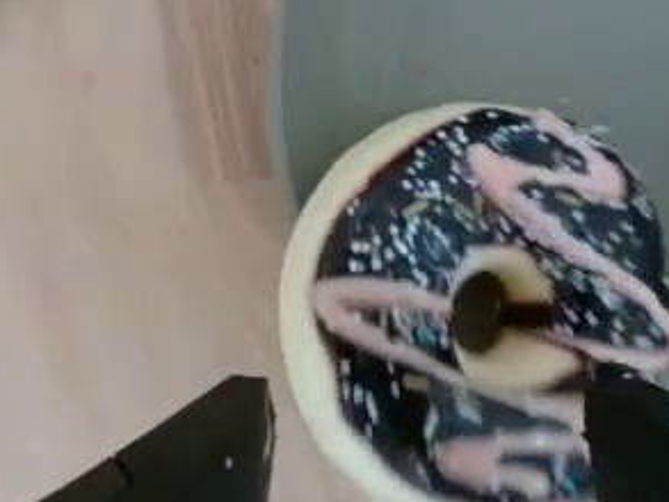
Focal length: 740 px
> Find the real distance, not the image one, between the dark chocolate sprinkled donut at [480, 309] and the spot at [213, 7].
[1] 0.090 m
[2] 0.286 m
[3] 0.509 m
[4] 0.161 m
1
> Tell me how far into the scene the dark chocolate sprinkled donut at [480, 309] sits, measured from the camera.
[1] 0.132 m
[2] 0.231 m
1
> Checking: how far is the spot at [343, 270] from my camera right now?
[1] 0.124 m
[2] 0.245 m
[3] 0.088 m
[4] 0.174 m
1
> Using depth, how far is the spot at [382, 245] from the spot at [343, 204]?
0.011 m
> Please compute the straight-line distance between the spot at [190, 494] and the spot at [343, 270].
[1] 0.030 m
[2] 0.061 m
[3] 0.014 m
2
> Let me check the distance from the spot at [138, 313] to the spot at [421, 96].
[1] 0.195 m
[2] 0.090 m
2
